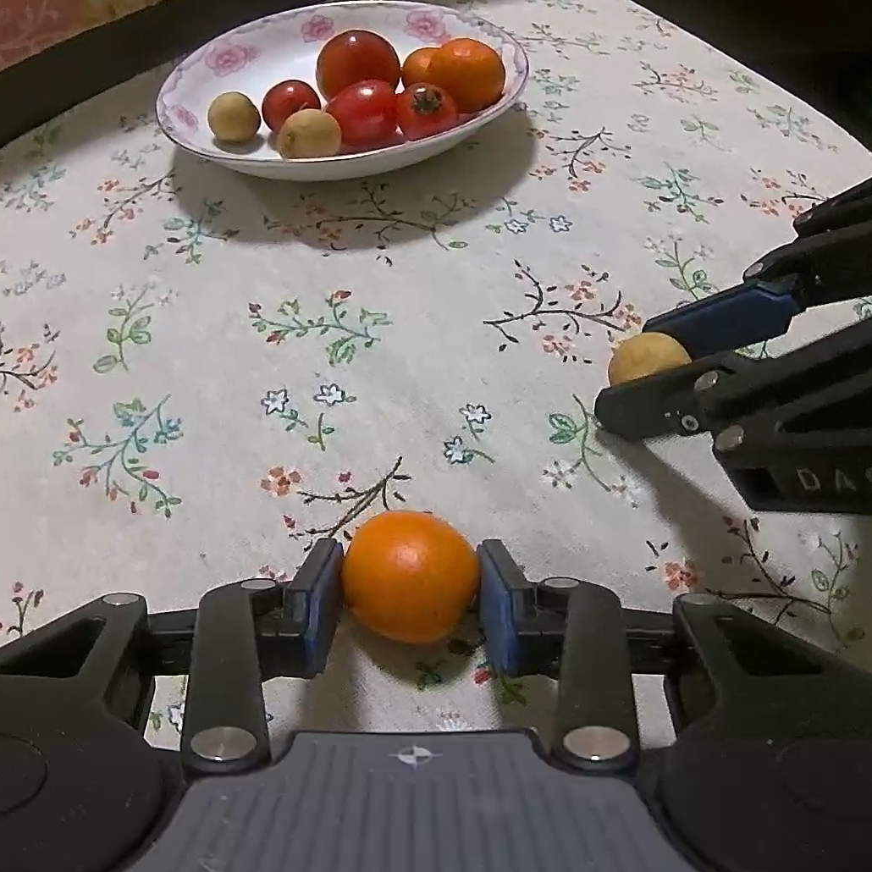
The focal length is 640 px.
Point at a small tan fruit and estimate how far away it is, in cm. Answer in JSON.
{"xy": [638, 355], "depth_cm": 18.5}
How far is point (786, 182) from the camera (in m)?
0.272
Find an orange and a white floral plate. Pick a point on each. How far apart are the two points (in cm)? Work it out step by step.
Orange: pixel (408, 572), depth ~ 13.5 cm
White floral plate: pixel (262, 53), depth ~ 31.9 cm
Offset in the image plane ~ 25.8 cm
Depth offset = 31.9 - 13.5 = 18.4 cm
Straight-line distance = sqrt(offset in the image plane**2 + depth offset**2) = sqrt(25.8**2 + 18.4**2) = 31.7 cm
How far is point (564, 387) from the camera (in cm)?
20.7
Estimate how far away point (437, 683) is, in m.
0.153
